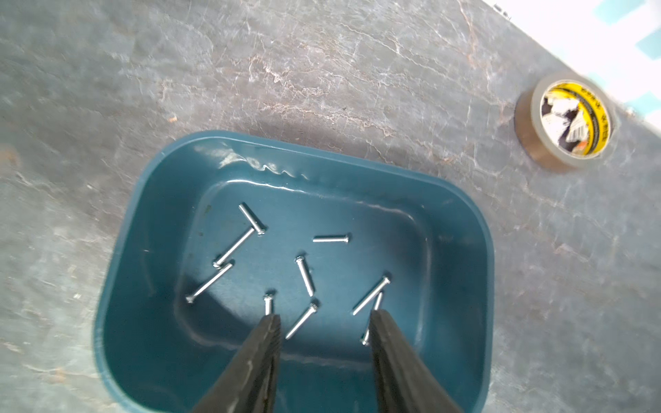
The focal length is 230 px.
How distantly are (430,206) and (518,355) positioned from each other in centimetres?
16.4

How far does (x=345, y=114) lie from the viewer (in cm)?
23.9

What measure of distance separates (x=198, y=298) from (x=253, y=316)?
0.159 ft

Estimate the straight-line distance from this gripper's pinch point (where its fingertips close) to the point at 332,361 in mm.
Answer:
129

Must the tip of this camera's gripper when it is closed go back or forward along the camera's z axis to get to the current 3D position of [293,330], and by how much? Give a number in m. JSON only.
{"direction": "forward", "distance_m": 0.103}

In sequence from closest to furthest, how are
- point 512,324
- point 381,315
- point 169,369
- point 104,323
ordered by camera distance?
point 381,315
point 104,323
point 169,369
point 512,324

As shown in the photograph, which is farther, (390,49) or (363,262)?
(390,49)

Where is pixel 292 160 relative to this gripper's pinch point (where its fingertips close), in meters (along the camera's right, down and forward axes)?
(-0.025, -0.078, 0.075)

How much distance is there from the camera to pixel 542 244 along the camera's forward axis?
0.236 metres

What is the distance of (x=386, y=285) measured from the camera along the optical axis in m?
0.212

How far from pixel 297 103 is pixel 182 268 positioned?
0.584ft

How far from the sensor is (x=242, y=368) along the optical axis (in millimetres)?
65

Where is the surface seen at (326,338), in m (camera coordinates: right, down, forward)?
(0.000, 0.112, 0.201)

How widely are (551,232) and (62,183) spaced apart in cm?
47.2

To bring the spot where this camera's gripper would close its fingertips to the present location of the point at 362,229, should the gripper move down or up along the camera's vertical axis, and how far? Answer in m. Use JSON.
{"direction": "up", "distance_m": 0.025}

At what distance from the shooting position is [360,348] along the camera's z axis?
202mm

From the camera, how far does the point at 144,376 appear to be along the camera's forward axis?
0.144m

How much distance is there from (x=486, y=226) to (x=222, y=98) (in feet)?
0.827

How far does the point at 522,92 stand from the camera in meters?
0.262

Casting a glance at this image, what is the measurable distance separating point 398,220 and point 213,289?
6.94 inches

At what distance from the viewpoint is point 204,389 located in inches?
5.97

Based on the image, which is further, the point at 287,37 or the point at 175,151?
the point at 287,37

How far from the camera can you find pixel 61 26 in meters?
0.227

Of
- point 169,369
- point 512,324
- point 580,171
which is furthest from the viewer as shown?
point 580,171

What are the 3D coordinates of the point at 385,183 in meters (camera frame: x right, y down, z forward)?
(0.046, -0.012, 0.180)

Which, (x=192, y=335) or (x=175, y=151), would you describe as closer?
(x=175, y=151)

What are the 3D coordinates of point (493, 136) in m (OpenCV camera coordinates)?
(0.183, -0.065, 0.251)
